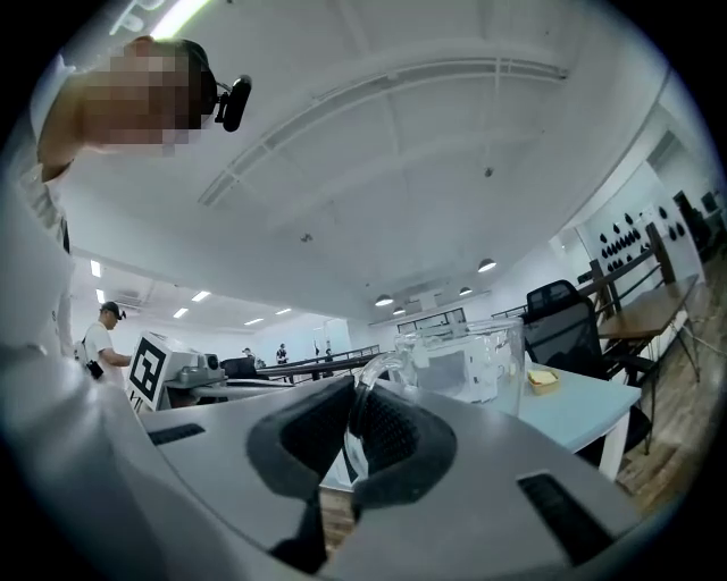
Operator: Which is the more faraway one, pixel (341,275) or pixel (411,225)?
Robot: Pixel (341,275).
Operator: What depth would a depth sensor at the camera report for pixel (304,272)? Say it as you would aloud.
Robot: Thirteen feet.
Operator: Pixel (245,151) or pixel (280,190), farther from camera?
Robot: Pixel (280,190).
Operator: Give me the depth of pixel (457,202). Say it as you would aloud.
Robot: Eleven feet.
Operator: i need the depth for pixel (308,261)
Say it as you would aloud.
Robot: Thirteen feet.
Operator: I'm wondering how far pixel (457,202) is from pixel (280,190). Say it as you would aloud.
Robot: Eleven feet.
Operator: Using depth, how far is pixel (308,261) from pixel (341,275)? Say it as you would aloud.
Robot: Four feet.
